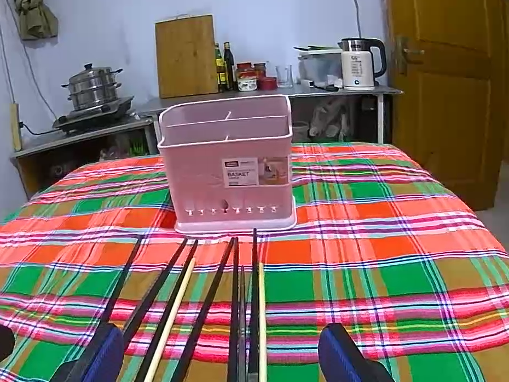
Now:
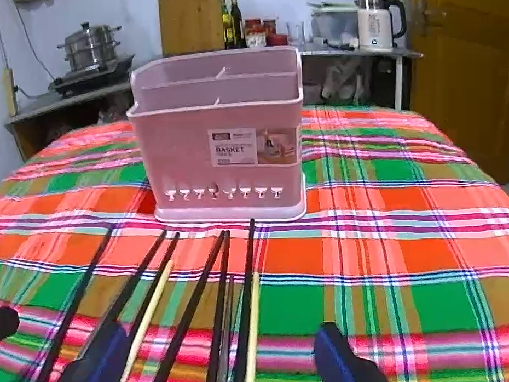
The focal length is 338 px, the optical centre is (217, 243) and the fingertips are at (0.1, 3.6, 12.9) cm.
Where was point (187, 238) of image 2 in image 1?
[204, 244]
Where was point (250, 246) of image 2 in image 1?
[255, 247]
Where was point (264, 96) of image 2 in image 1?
[263, 133]
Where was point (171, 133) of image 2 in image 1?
[192, 161]
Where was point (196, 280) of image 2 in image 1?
[214, 271]
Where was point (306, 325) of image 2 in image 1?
[301, 296]
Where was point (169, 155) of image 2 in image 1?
[190, 179]
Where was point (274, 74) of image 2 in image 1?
[270, 116]
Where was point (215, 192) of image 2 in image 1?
[225, 209]
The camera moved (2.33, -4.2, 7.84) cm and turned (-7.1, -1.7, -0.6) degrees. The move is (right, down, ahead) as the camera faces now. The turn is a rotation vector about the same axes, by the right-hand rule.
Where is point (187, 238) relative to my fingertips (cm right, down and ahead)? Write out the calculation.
In image 1: (204, 244)
Lens distortion: small
Without the rotation = (204, 244) rotated by (7.1, 1.7, 0.6) degrees = (214, 202)
Parallax in y = 202 - 238 = -36 px
Pixels from centre = 202 - 243 = -41 px
Depth = (focal length * move down - pixels from centre * move ahead) / parallax = (338 * (-4.2) - (-41) * 7.84) / (-36) = (-1419.6 - (-321.44)) / (-36) = -1098.16 / (-36) = 30.5 cm
Right of the camera = (x - centre x) * depth / focal length = (187 - 217) * 30.5 / 338 = -2.7 cm
Down from the camera = (y - centre y) * depth / focal length = (238 - 243) * 30.5 / 338 = -0.5 cm
From the fingertips = (right, down, depth) - fingertips = (-2.7, -0.5, 30.5) - (0.1, 3.6, 12.9) = (-2.8, -4.1, 17.6) cm
Between the fingers? no
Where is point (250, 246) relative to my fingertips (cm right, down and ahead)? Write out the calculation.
In image 1: (255, 247)
Lens distortion: small
Without the rotation = (255, 247) rotated by (7.1, 1.7, 0.6) degrees = (266, 205)
Parallax in y = 205 - 246 = -41 px
Pixels from centre = 205 - 243 = -38 px
Depth = (focal length * move down - pixels from centre * move ahead) / parallax = (338 * (-4.2) - (-38) * 7.84) / (-41) = (-1419.6 - (-297.92)) / (-41) = -1121.68 / (-41) = 27.4 cm
Right of the camera = (x - centre x) * depth / focal length = (250 - 217) * 27.4 / 338 = 2.7 cm
Down from the camera = (y - centre y) * depth / focal length = (246 - 243) * 27.4 / 338 = 0.2 cm
From the fingertips = (right, down, depth) - fingertips = (2.7, 0.2, 27.4) - (0.1, 3.6, 12.9) = (2.6, -3.4, 14.5) cm
Between the fingers? no
